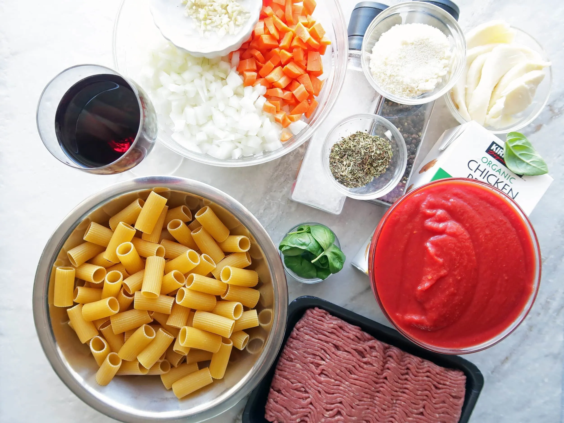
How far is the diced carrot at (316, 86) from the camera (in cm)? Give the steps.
Opposite edges: (311, 73), (316, 96)
Actual size ≈ 2.9 cm
Size in pixels = sqrt((316 - 311)^2 + (96 - 73)^2) = 24 px
Focal length ≈ 400 px
Depth = focal length * actual size / size in pixels = 400 * 2.9 / 24 = 48.3 cm
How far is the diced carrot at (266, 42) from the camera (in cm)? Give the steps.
Opposite edges: (257, 42), (278, 42)
Actual size ≈ 2.5 cm
Size in pixels = 278 - 257 = 21 px
Depth = focal length * actual size / size in pixels = 400 * 2.5 / 21 = 47.6 cm
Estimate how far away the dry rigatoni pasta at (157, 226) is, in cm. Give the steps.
Opposite edges: (165, 205), (155, 242)
Actual size ≈ 4.3 cm
Size in pixels = sqrt((165 - 155)^2 + (242 - 205)^2) = 38 px
Depth = focal length * actual size / size in pixels = 400 * 4.3 / 38 = 45.3 cm
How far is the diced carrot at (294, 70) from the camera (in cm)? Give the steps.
Opposite edges: (285, 65), (299, 76)
Actual size ≈ 2.1 cm
Size in pixels = sqrt((299 - 285)^2 + (76 - 65)^2) = 18 px
Depth = focal length * actual size / size in pixels = 400 * 2.1 / 18 = 46.7 cm
